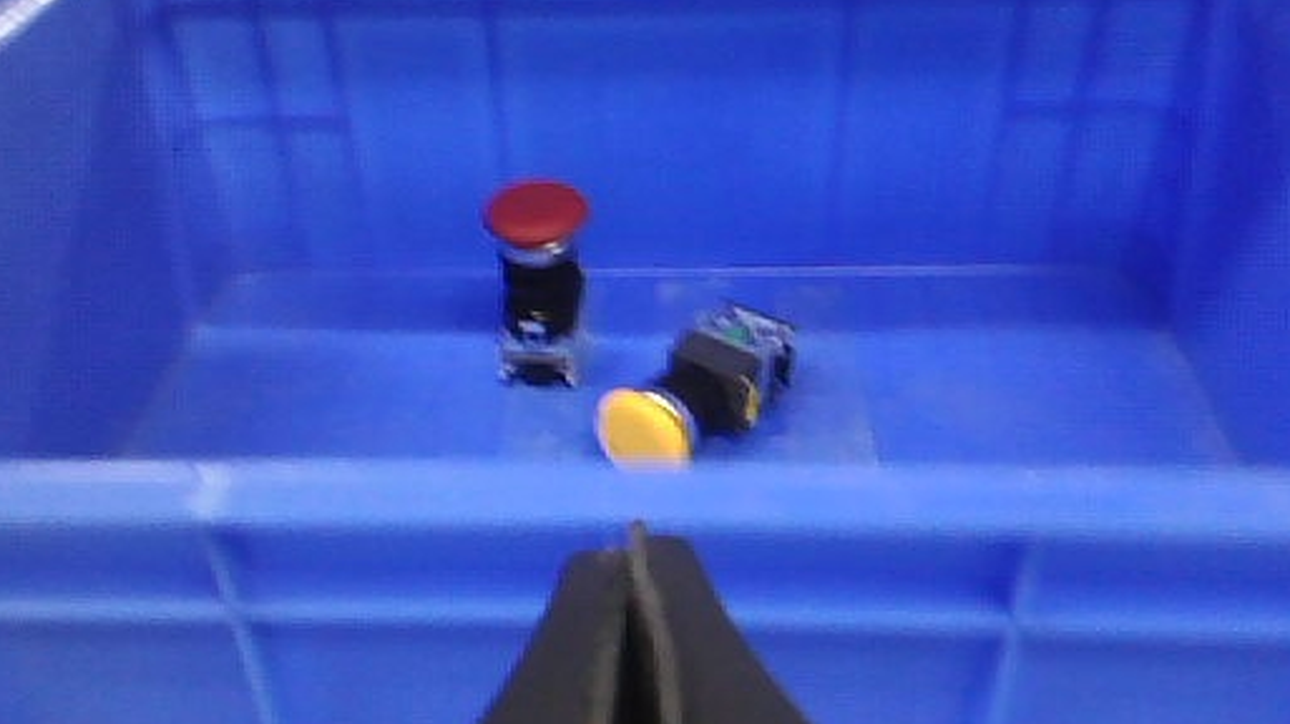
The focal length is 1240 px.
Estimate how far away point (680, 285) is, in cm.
53.8
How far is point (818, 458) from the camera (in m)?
0.444
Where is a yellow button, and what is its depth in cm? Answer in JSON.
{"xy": [650, 428], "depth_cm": 43.1}
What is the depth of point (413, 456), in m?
0.453
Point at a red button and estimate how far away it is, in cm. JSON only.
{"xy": [536, 219], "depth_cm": 45.0}
